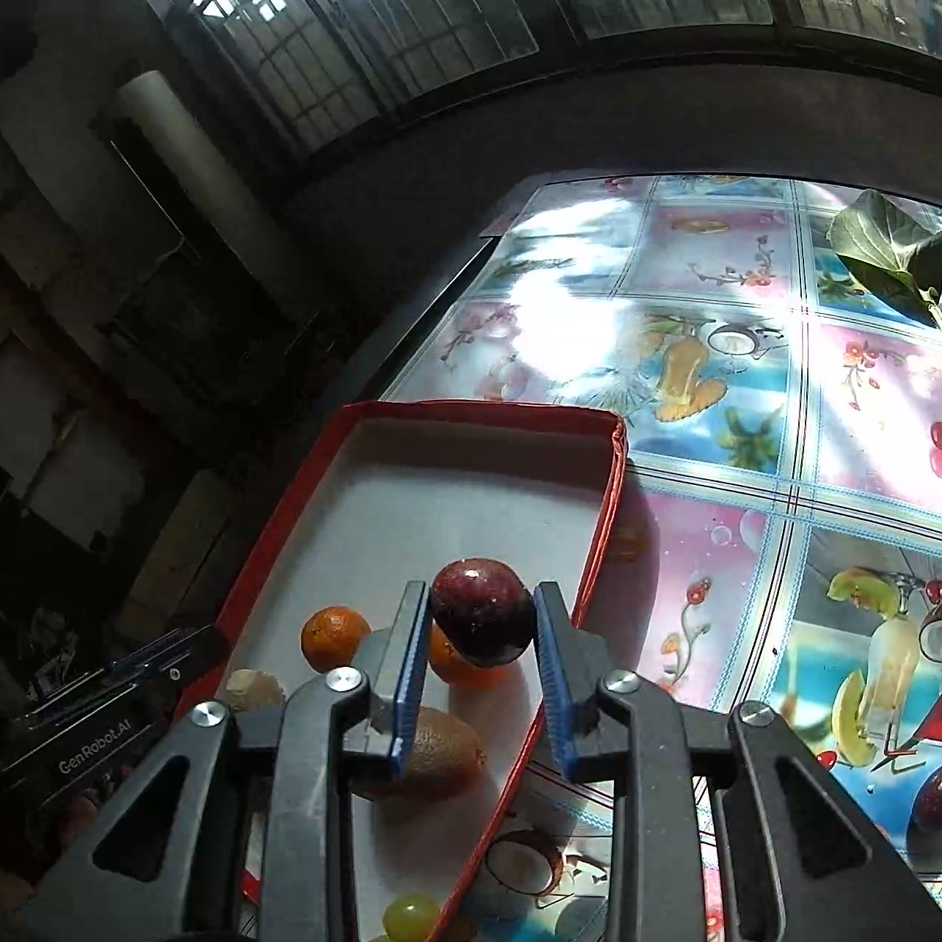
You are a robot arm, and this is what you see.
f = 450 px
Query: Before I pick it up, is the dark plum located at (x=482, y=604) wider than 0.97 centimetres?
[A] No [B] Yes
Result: B
